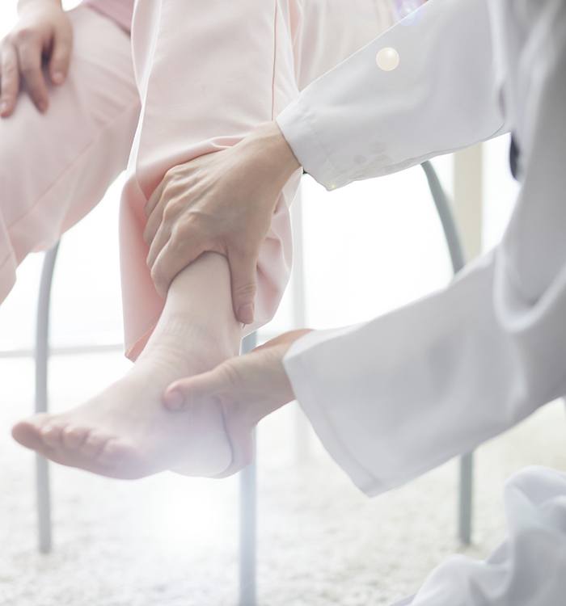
Can you tell how much farther the camera is from the spot at pixel (64, 89) than from the lab coat cuff at pixel (317, 409)? Use a full sentence.
The extra depth of the spot at pixel (64, 89) over the lab coat cuff at pixel (317, 409) is 550 mm.

Estimate the camera's range to the spot at pixel (348, 366). Use a full sentence.
In camera coordinates, the spot at pixel (348, 366) has a depth of 1151 mm.

Under 3100 mm from the camera, the spot at pixel (10, 100)? Answer yes or no.
Yes

Does the spot at pixel (324, 395) sit beyond the 2000 mm mark from the camera? Answer yes or no.
No

